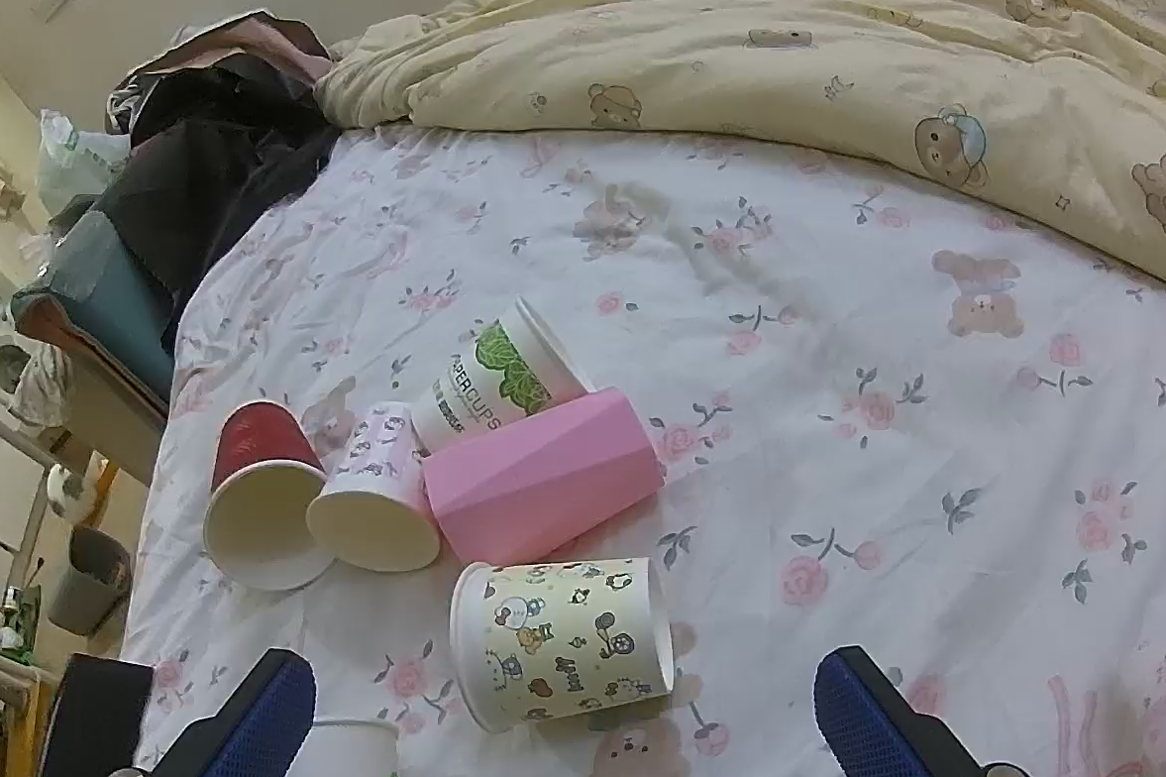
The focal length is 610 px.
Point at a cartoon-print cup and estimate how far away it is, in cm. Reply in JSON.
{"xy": [547, 641], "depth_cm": 20.6}
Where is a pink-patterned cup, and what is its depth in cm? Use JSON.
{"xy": [371, 515], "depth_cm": 29.1}
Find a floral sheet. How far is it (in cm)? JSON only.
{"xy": [943, 440], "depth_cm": 23.4}
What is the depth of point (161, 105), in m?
0.83
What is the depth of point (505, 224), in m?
0.48
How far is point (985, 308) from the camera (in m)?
0.25
